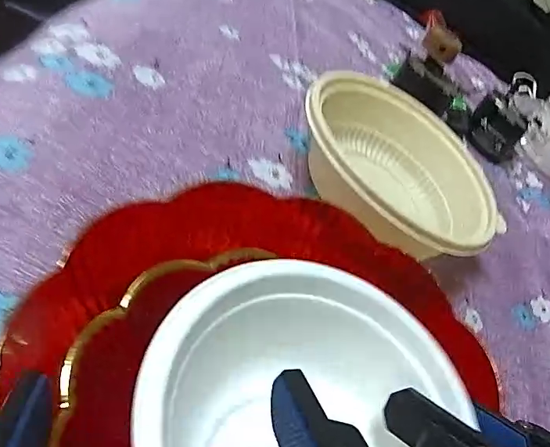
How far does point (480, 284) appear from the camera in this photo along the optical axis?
0.33 m

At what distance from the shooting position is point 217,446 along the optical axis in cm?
15.9

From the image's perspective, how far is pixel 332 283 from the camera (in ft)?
0.59

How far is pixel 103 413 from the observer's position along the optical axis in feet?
0.41

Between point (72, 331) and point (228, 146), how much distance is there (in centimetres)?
17.8

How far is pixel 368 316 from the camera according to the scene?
184 millimetres

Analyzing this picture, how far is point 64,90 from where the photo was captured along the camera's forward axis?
24.2 cm

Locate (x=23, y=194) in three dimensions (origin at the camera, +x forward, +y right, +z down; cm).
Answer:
(18.8, -10.8, -1.4)

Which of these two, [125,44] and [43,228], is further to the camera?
[125,44]

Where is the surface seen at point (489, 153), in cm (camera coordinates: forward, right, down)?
(48.3, 23.6, -7.6)

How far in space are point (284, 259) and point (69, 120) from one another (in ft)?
0.44

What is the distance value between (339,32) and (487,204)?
0.30m

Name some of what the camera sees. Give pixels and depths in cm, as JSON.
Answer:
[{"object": "white bowl", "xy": [243, 431], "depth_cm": 16.7}]

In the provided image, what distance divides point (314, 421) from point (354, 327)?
3.51 inches

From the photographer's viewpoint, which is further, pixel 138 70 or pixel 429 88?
pixel 429 88

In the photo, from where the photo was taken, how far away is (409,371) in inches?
7.16

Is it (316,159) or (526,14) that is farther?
(526,14)

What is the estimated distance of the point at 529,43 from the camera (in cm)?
142.5
